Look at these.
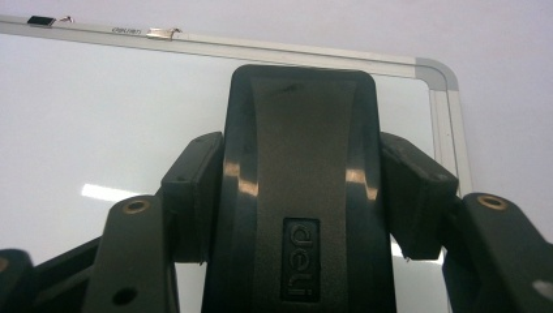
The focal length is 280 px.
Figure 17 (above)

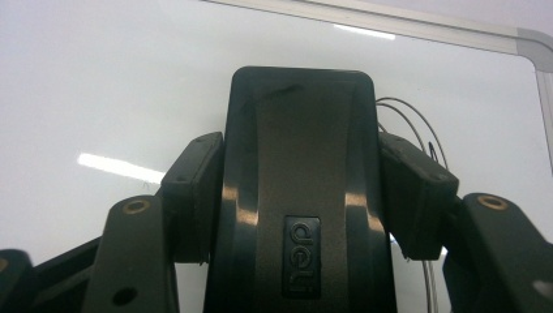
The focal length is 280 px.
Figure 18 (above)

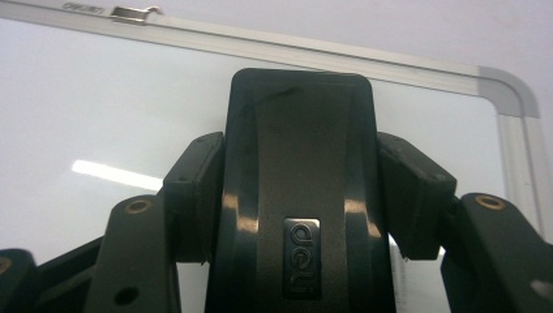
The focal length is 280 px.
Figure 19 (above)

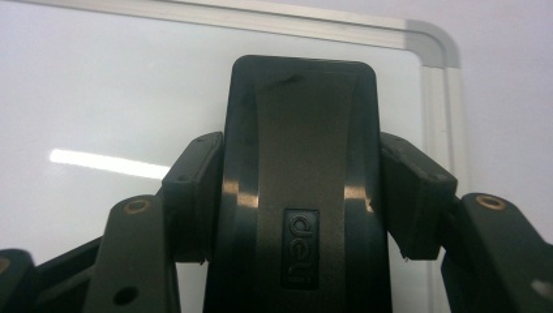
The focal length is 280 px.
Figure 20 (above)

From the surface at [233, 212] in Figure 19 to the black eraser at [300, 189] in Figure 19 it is 2.0 cm.
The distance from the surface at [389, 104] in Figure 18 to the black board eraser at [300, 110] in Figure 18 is 6.4 cm.
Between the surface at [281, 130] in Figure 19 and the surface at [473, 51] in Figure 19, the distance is 13.7 cm.
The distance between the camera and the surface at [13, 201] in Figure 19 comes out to 11.4 cm.
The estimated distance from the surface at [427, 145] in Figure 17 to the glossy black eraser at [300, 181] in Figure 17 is 11.5 cm.
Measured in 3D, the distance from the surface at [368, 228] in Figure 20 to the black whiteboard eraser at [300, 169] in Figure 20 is 2.4 cm.
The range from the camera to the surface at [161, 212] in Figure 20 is 6.5 cm.
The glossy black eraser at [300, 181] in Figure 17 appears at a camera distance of 8.0 cm.
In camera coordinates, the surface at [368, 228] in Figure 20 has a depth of 7.5 cm.
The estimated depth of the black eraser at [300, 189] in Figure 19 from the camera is 8.0 cm.
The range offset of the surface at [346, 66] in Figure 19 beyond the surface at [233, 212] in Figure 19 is 6.4 cm.
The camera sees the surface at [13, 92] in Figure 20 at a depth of 12.7 cm.
